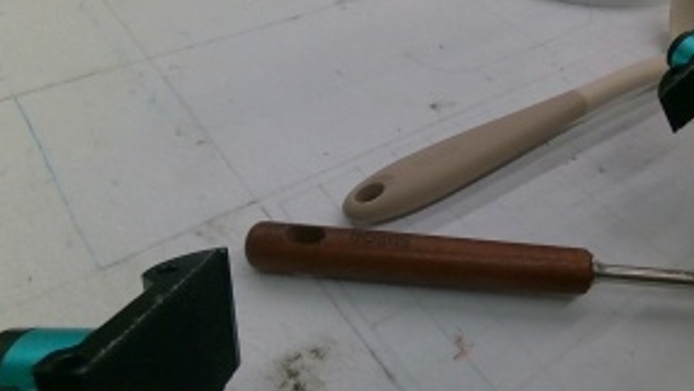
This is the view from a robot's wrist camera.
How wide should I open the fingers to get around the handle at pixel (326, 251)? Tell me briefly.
I'd put it at 1.8 centimeters.
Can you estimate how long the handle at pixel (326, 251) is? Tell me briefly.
It comes to about 12.6 centimeters.
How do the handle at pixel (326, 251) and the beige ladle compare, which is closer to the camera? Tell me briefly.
The handle, I think.
